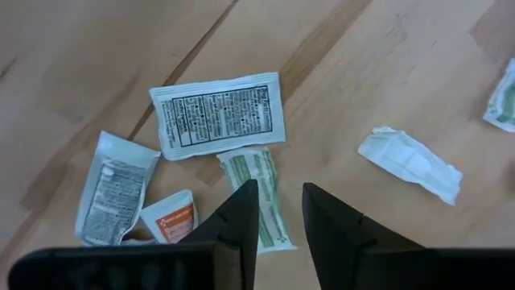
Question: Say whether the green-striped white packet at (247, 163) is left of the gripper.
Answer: Yes

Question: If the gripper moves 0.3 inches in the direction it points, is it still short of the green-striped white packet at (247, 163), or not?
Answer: Yes

